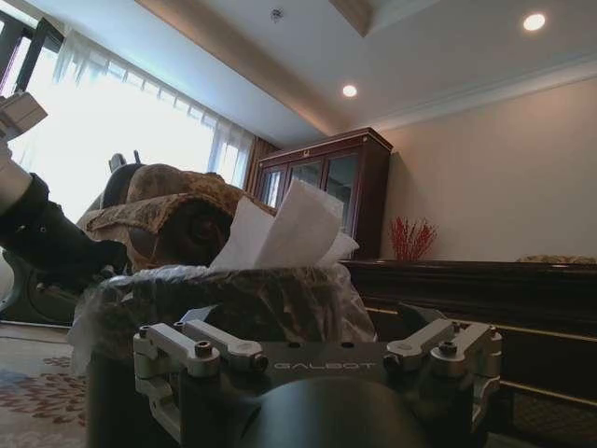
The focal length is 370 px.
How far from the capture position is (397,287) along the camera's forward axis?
2.559 ft

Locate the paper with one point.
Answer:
[290,229]

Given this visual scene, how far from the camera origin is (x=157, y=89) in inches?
144.45

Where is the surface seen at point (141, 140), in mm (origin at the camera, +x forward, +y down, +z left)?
(3585, -855, 1502)

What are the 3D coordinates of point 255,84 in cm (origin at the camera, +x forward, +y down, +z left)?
(336.8, -132.0, 35.6)

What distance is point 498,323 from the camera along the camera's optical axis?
25.17 inches

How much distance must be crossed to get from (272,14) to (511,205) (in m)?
2.31

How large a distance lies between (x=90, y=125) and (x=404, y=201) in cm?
291.1

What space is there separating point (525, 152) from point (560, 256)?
92.0cm

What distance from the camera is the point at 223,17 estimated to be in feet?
9.50

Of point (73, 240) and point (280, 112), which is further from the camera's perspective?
point (280, 112)

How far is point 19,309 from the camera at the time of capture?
218.3 centimetres

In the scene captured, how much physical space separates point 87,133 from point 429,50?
9.817ft

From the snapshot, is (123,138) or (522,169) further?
(123,138)

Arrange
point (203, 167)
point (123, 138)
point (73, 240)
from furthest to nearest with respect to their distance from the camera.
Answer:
point (203, 167)
point (123, 138)
point (73, 240)

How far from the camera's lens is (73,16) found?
290.5 centimetres

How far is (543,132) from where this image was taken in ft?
8.81

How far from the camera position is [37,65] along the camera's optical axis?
117.82 inches
